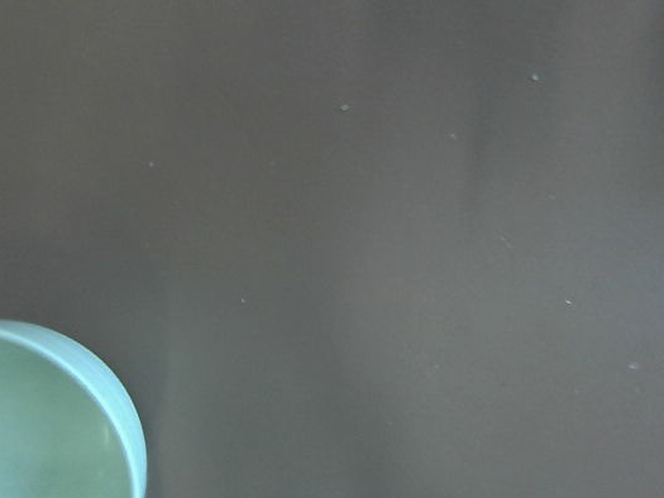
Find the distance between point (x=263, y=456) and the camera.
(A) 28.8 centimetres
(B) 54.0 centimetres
A
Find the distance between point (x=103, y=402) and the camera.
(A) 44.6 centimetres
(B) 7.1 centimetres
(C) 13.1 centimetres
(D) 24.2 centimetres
D
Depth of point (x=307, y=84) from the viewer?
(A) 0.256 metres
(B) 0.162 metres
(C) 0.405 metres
A
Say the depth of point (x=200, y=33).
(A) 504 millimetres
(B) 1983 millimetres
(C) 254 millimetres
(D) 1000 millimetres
C
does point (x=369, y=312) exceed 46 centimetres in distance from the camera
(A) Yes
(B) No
B
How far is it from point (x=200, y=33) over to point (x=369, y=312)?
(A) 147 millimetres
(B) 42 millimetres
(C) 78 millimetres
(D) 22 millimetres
A
